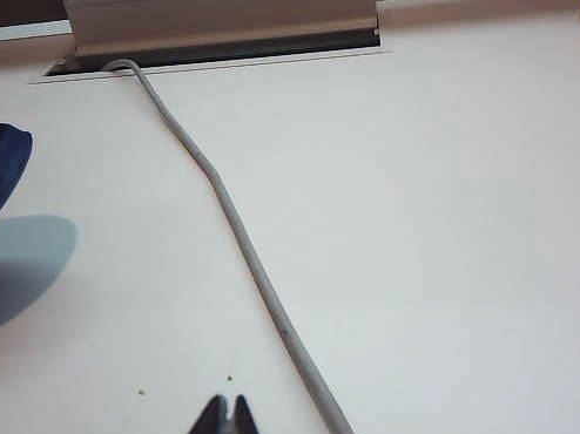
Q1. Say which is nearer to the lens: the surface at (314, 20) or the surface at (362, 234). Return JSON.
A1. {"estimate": "surface at (362, 234)"}

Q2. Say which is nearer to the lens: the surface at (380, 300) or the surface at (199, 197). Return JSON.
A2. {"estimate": "surface at (380, 300)"}

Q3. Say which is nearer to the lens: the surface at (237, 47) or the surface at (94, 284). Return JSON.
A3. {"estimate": "surface at (94, 284)"}

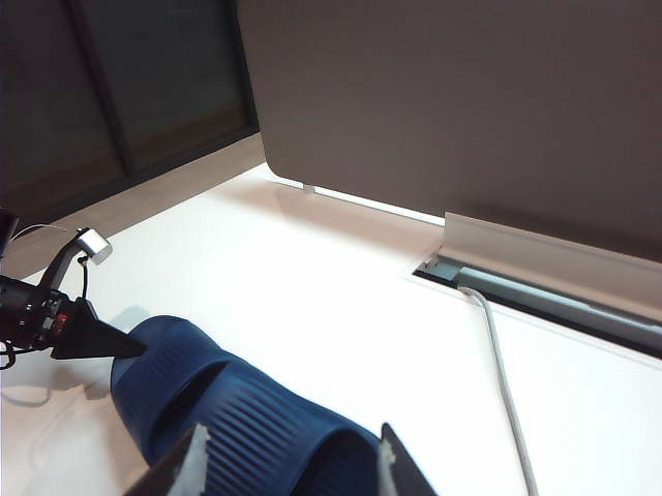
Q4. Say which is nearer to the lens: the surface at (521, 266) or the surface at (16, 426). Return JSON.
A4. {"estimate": "surface at (16, 426)"}

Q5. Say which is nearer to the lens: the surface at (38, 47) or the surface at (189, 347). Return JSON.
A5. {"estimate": "surface at (189, 347)"}

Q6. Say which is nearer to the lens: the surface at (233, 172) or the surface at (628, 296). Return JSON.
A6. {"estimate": "surface at (628, 296)"}

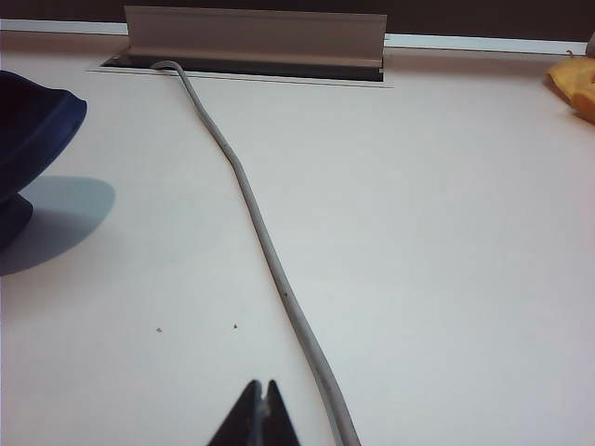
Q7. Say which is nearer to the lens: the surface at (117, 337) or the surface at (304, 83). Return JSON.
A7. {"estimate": "surface at (117, 337)"}

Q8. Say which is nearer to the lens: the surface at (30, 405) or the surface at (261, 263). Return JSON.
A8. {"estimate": "surface at (30, 405)"}

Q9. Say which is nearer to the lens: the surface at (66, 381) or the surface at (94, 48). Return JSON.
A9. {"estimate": "surface at (66, 381)"}

